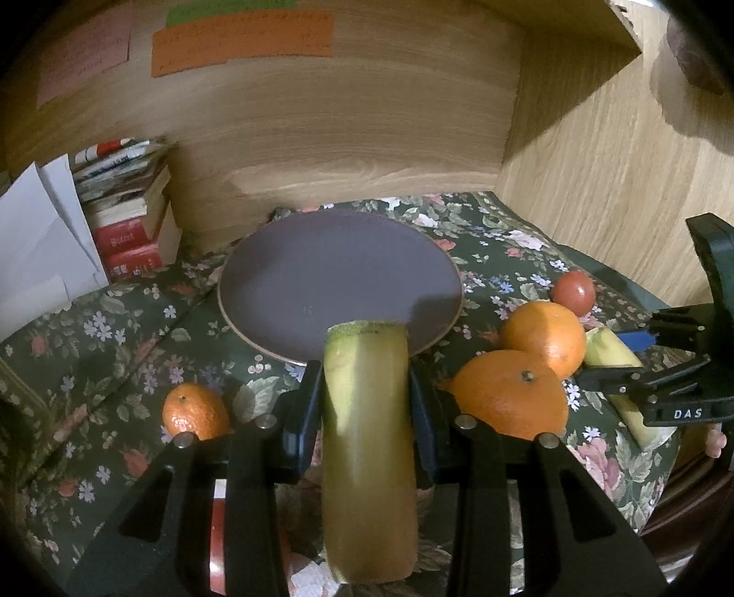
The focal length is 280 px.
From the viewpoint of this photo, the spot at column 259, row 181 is 12 in away.
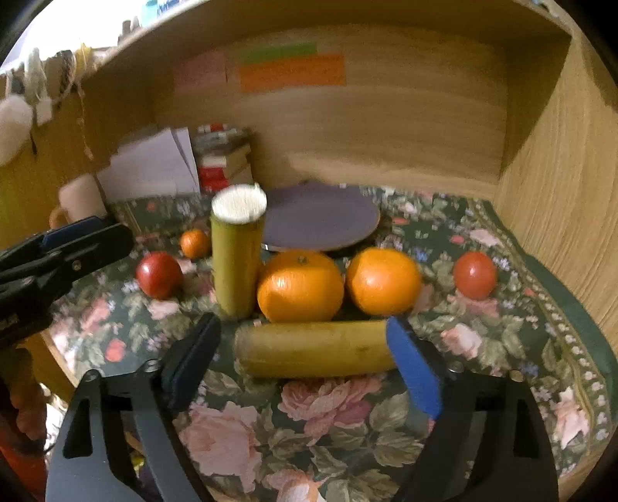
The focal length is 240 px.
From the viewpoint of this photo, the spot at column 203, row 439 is 4 in away.
